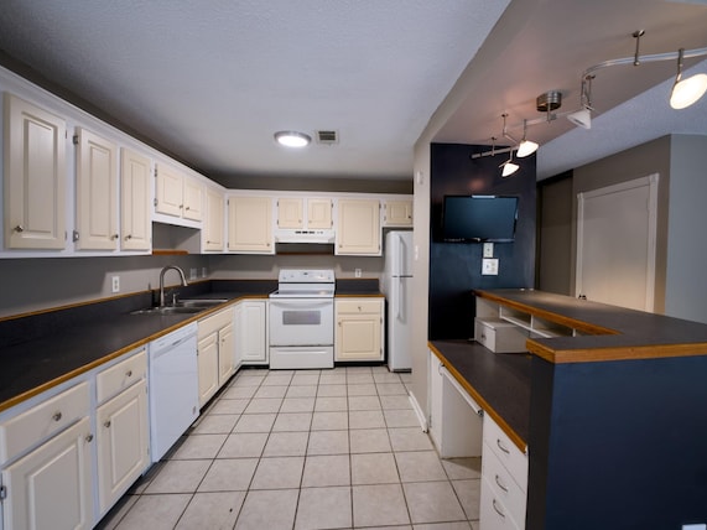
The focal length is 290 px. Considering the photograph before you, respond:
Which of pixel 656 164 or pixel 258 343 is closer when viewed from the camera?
pixel 656 164

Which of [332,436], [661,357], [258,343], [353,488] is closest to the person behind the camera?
[661,357]

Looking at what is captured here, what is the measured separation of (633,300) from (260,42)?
3766 millimetres

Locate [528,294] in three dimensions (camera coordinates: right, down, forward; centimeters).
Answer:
(121, 20, 196)

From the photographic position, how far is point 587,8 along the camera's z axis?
37.3 inches

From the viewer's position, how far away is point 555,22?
1017 mm

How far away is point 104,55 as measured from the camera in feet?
5.40

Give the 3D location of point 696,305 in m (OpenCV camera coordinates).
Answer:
(3.05, 0.36, 2.44)

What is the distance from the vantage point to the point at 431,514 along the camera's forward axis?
5.30ft

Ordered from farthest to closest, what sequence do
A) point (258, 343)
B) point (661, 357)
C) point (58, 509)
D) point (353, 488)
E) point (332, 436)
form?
point (258, 343) → point (332, 436) → point (353, 488) → point (58, 509) → point (661, 357)

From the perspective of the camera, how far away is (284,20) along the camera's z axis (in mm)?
1333

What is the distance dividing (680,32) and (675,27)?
5 cm

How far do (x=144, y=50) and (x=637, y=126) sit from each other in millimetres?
3513

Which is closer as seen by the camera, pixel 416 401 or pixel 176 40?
pixel 176 40

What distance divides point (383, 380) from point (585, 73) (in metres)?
3.12

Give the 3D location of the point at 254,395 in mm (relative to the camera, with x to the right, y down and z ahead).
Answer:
(-991, 1333, 3050)

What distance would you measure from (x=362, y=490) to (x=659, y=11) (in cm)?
260

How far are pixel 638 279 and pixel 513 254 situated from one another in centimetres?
157

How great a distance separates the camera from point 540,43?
1.12m

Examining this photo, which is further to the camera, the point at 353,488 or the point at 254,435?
the point at 254,435

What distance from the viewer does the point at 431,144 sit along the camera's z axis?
226 cm

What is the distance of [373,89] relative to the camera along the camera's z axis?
187 centimetres

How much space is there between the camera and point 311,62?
5.33ft
